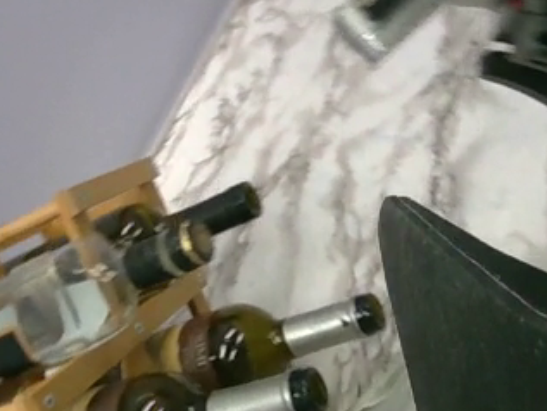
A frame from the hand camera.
(1) Sliding the wine bottle seen at (x=182, y=247) away from the black cap seen at (x=309, y=392)? Push it right or left, as the camera sees it?
Solution: left
(2) If the wine bottle seen at (x=182, y=247) must leave the photo by the nearest side, which way does it travel, left or right?
Solution: left
